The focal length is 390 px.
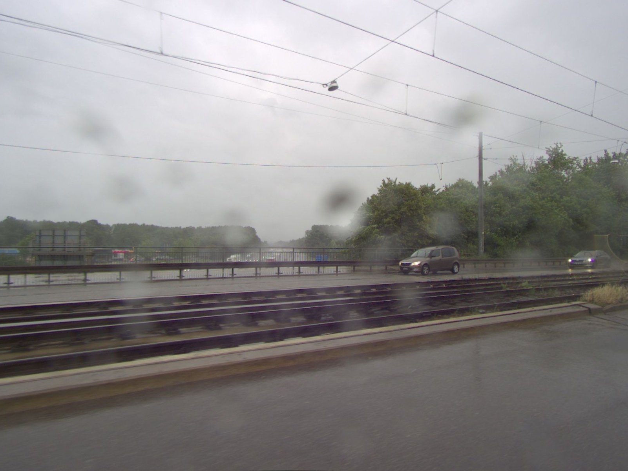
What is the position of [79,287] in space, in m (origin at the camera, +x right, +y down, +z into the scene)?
(-7.70, 1.65, 12.33)

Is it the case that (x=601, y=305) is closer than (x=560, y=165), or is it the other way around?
(x=601, y=305)

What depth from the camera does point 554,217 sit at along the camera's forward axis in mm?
44090

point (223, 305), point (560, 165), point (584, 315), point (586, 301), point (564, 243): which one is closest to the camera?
point (223, 305)

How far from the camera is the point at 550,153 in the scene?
6450 centimetres

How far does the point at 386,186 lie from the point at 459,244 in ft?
29.2

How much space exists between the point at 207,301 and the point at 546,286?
9650 millimetres

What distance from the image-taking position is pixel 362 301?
8.69 m

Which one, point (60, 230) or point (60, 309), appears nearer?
point (60, 309)

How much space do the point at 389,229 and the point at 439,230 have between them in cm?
529

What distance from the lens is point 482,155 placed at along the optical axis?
38.2 metres

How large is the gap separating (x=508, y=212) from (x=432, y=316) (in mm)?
38481

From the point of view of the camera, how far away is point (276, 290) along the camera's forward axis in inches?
428

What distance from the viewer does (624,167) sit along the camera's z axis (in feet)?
231

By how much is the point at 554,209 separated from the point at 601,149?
36.7 meters

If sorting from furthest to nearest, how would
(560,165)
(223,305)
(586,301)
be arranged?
(560,165)
(586,301)
(223,305)

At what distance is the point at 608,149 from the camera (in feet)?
243

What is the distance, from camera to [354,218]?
39.0 metres

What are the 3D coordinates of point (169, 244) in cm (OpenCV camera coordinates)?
(-804, 47, 2110)

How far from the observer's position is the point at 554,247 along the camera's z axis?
4672 cm

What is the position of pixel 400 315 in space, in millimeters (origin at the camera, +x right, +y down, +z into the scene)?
(1582, 1407, 7168)

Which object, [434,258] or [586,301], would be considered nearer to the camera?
[586,301]

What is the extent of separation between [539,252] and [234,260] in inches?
1476
